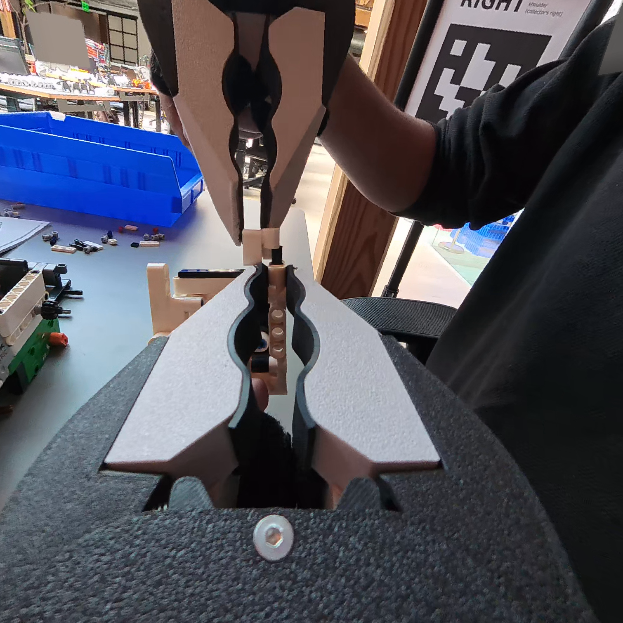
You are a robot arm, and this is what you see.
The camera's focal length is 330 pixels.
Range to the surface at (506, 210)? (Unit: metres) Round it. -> 0.36
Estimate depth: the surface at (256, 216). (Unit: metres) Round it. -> 0.60
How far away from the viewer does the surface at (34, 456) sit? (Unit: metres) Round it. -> 0.17
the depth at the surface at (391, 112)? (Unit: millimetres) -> 308
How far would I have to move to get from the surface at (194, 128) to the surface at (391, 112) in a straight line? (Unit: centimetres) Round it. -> 24
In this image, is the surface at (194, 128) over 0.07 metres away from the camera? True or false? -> True.
